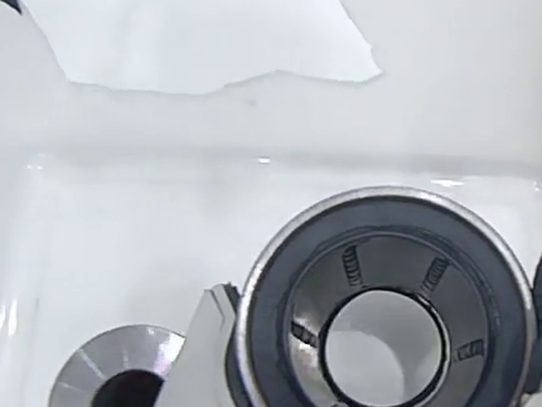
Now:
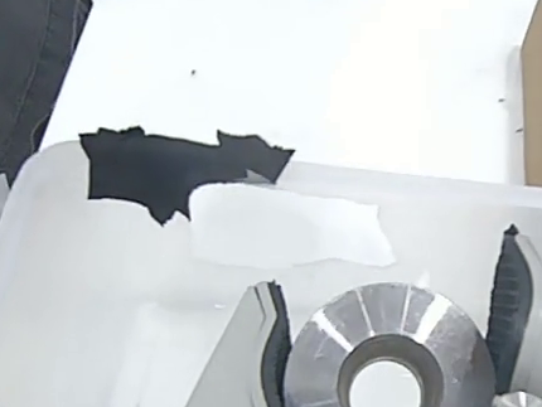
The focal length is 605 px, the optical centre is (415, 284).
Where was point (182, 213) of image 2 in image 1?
out of view
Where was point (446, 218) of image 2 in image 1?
out of view
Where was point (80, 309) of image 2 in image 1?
out of view
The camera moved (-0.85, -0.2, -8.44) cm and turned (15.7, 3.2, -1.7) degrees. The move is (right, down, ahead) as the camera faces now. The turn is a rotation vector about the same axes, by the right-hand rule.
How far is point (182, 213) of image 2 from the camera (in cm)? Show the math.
Match in image 1: out of view, so can't triangulate
Depth: about 21.3 cm
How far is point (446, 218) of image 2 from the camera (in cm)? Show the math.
Match in image 1: out of view, so can't triangulate
Depth: about 21.2 cm
